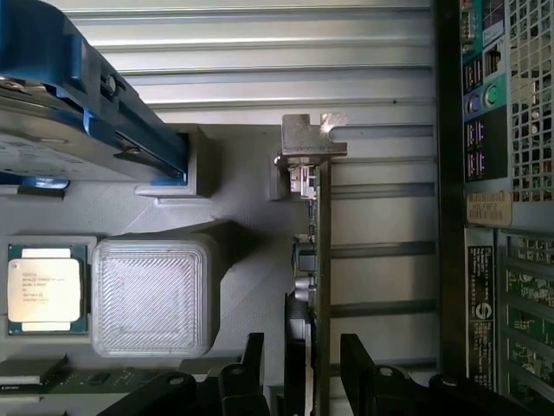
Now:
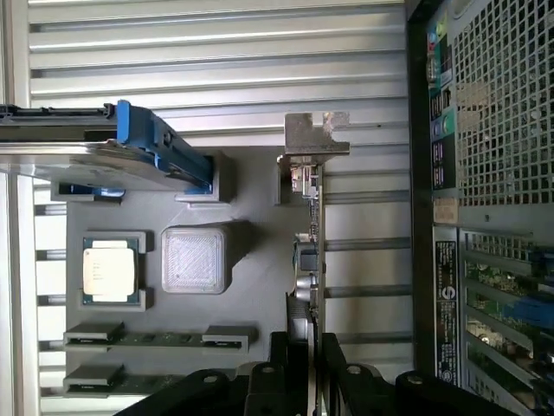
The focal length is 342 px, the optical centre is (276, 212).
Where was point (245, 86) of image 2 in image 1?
[228, 48]
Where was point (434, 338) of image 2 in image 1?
[466, 368]
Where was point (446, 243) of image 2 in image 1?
[481, 248]
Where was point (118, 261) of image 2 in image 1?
[58, 275]
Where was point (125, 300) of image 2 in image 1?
[67, 328]
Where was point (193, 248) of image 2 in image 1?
[150, 277]
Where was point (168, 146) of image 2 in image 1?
[111, 101]
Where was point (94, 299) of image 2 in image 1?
[24, 328]
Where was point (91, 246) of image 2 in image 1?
[19, 256]
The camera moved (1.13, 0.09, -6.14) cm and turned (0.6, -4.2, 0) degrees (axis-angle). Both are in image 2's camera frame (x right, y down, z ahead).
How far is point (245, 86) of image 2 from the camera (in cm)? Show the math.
In image 1: (228, 48)
Lens distortion: small
With the camera's turn undone = (228, 48) rotated by (-0.6, 4.2, 0) degrees = (254, 54)
Shift in y = 54 - 86 = -32 px
Pixels from centre = 54 - 212 = -158 px
Depth = (focal length × move down - pixels from centre × move ahead) / shift = (342 × 0.09 - (-158) × (-6.14)) / (-32) = (30.78 - 970.12) / (-32) = -939.34 / (-32) = 29.4 cm
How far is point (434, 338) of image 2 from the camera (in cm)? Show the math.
In image 1: (466, 368)
Lens distortion: small
With the camera's turn undone = (466, 368) rotated by (-0.6, 4.2, 0) degrees = (501, 380)
Shift in x = 501 - 434 = 67 px
Pixels from centre = 501 - 276 = 225 px
Depth = (focal length × move right - pixels from centre × move ahead) / shift = (342 × 1.13 - 225 × (-6.14)) / 67 = (386.46 - (-1381.5)) / 67 = 1767.96 / 67 = 26.4 cm
